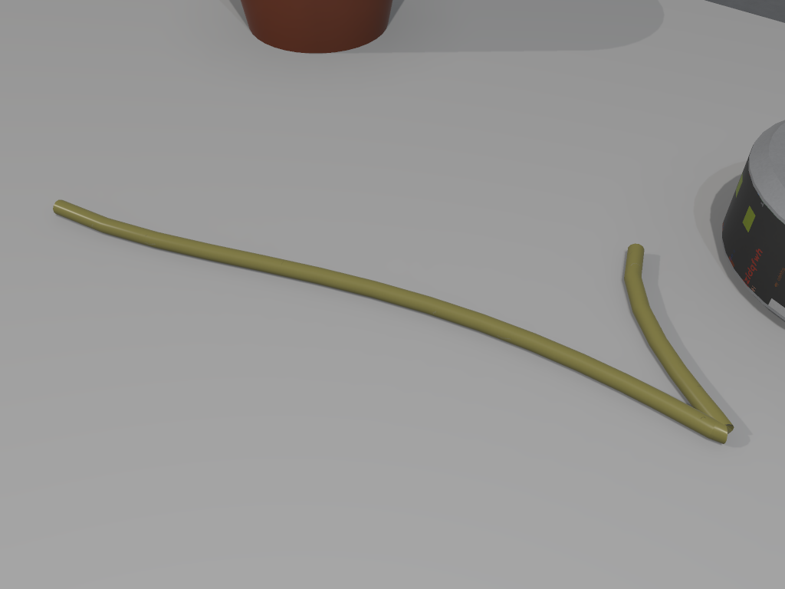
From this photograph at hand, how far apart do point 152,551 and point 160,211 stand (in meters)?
0.12

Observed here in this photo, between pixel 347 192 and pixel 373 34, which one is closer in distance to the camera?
pixel 347 192

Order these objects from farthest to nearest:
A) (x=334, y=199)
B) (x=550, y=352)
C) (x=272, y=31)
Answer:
(x=272, y=31)
(x=334, y=199)
(x=550, y=352)

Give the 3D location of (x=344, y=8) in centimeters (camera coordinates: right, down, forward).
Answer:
(-2.0, -11.9, 32.4)

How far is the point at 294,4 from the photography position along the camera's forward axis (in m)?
0.32

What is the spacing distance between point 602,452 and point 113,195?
17.8cm

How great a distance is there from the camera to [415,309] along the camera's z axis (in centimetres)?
22.5

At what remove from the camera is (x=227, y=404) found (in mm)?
201

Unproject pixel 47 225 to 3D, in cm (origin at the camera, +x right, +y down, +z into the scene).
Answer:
(-11.1, -2.2, 25.2)

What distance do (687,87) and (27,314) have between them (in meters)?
0.26

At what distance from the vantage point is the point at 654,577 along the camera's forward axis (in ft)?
0.55

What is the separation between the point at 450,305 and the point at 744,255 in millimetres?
88

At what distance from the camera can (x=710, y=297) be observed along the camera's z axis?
0.763 feet

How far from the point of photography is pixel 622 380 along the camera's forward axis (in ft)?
0.67

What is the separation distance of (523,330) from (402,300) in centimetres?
3.5

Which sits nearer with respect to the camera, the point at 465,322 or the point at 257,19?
the point at 465,322

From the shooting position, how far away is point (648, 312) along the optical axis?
220 millimetres

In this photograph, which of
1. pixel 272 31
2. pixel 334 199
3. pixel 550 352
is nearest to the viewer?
pixel 550 352

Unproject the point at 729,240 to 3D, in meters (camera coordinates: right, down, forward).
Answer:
(0.102, -0.016, 0.237)

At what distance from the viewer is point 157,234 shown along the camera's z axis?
0.794 ft

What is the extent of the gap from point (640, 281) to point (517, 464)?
0.242 feet

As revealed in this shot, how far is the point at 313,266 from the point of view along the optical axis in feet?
0.76
